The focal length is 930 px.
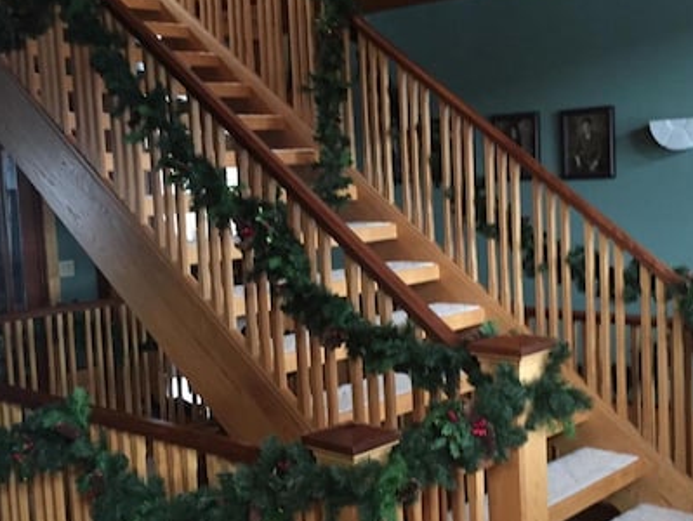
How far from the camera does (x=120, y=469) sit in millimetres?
2841

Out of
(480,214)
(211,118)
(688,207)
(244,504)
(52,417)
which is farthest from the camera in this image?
(688,207)

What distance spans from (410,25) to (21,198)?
3288mm

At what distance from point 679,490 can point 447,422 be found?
1795 millimetres

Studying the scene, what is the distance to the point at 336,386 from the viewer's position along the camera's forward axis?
128 inches

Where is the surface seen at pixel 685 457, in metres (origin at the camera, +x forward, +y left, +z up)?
(3.85, -1.41, -0.82)

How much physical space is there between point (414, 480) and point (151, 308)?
5.70 feet

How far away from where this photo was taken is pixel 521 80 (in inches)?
231

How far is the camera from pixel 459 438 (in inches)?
97.3

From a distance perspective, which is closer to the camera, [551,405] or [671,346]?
[551,405]

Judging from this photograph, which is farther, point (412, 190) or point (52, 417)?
point (412, 190)

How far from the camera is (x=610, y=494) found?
12.3 ft

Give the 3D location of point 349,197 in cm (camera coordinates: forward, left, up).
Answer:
(459, -2, 31)

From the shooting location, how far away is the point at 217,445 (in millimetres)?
2567

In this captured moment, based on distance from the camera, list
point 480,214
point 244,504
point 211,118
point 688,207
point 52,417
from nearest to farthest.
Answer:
point 244,504 → point 52,417 → point 211,118 → point 480,214 → point 688,207

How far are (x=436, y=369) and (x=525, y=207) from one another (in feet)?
10.4

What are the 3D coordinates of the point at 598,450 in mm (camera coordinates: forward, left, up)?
(3957, -1075, -812)

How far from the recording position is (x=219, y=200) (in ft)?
11.3

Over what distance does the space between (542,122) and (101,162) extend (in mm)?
2923

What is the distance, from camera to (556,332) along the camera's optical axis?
422 centimetres

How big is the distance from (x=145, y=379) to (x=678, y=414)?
373 cm

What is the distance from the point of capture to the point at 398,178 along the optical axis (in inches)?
235
